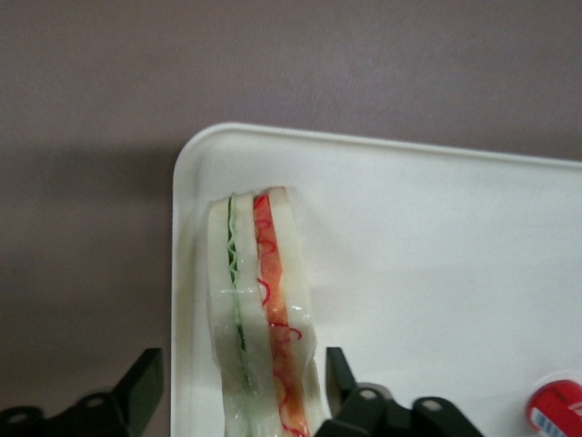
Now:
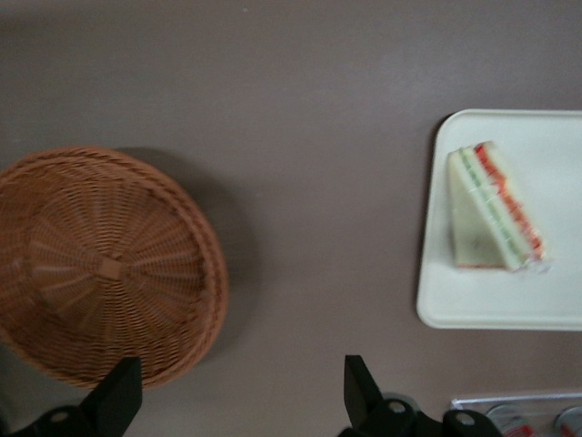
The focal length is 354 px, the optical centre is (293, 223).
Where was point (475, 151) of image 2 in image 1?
[254, 204]
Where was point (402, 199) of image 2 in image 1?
[129, 281]
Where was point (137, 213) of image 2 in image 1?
out of view
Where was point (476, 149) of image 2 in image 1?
[256, 201]
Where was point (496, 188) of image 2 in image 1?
[264, 290]
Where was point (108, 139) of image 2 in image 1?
out of view
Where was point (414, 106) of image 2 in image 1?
[135, 107]
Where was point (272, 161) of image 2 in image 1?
out of view
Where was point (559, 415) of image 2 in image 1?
out of view
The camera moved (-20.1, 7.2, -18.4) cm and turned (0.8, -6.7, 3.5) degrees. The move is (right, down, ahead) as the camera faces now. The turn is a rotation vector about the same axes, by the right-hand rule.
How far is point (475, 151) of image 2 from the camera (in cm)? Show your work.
In image 1: (254, 204)
Lens distortion: small
Corrected for the turn = (254, 204) rotated by (-0.8, 6.7, -3.5) degrees = (295, 210)
Shift in x = 295 - 475 = -180 px
Pixels from centre = 295 - 293 = 2 px
Depth = (focal length · move right - pixels from centre · move ahead) / shift = (354 · (-20.1) - 2 · (-18.4)) / (-180) = (-7115.4 - (-36.8)) / (-180) = -7078.6 / (-180) = 39.3 cm
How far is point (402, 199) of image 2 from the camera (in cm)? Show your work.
In image 1: (129, 281)
Lens distortion: small
Corrected for the turn = (129, 281) rotated by (-0.8, 6.7, -3.5) degrees = (180, 292)
Shift in x = 180 - 402 = -222 px
Pixels from centre = 180 - 293 = -113 px
Depth = (focal length · move right - pixels from centre · move ahead) / shift = (354 · (-20.1) - (-113) · (-18.4)) / (-222) = (-7115.4 - 2079.2) / (-222) = -9194.6 / (-222) = 41.4 cm
